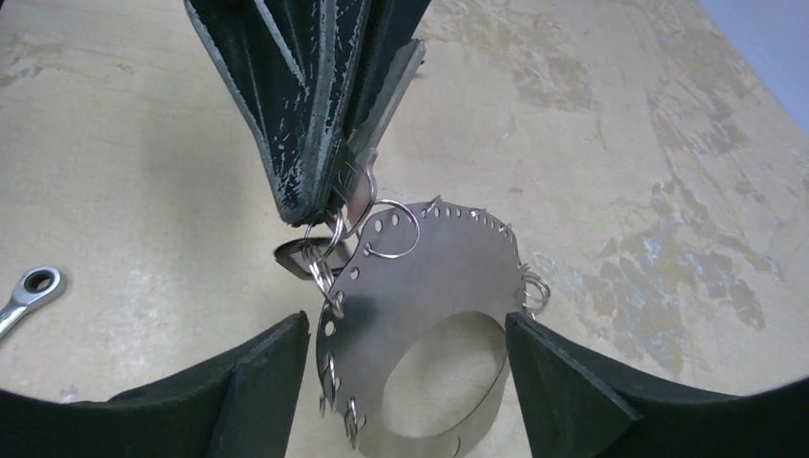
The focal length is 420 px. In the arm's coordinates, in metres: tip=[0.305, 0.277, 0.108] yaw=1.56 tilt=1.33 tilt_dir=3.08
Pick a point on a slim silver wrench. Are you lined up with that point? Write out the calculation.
Slim silver wrench: at (40, 286)
Going straight down, the gripper lands at: (406, 308)
Gap right in the image: about -0.183 m
Gap up in the image: about 0.035 m
Image right, in the arm's axes = (cos(yaw), sin(yaw)) = (cos(1.56), sin(1.56)) = (0.011, 1.000)
Image up, in the arm's axes = (-sin(yaw), cos(yaw)) = (-1.000, 0.011)
Move = gap right * image right + gap up * image up = -0.183 * (0.011, 1.000) + 0.035 * (-1.000, 0.011) = (-0.037, -0.183) m
New position = tip + move = (0.305, 0.277) + (-0.037, -0.183) = (0.268, 0.094) m
Length of the move = sqrt((-0.037)^2 + (-0.183)^2) = 0.187 m
Lined up (within 0.02 m)? 0.187 >= 0.02, so no
